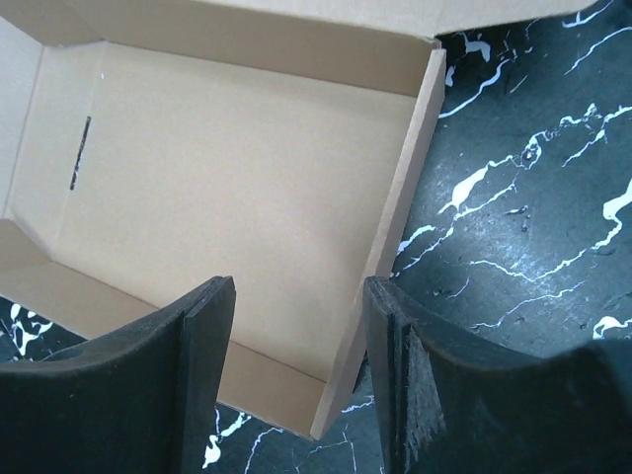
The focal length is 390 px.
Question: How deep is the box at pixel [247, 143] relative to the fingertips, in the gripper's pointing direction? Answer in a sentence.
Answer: Along the tool axis, the box at pixel [247, 143] sits beyond the tool tip by 5 inches.

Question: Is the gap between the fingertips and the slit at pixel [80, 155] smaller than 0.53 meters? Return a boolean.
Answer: true

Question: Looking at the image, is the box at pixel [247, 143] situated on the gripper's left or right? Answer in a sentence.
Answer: To bring the tool in line with the box at pixel [247, 143], nudge it left.

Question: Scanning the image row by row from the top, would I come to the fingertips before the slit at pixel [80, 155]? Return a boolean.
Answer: False.

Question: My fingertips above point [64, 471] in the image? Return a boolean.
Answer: True.

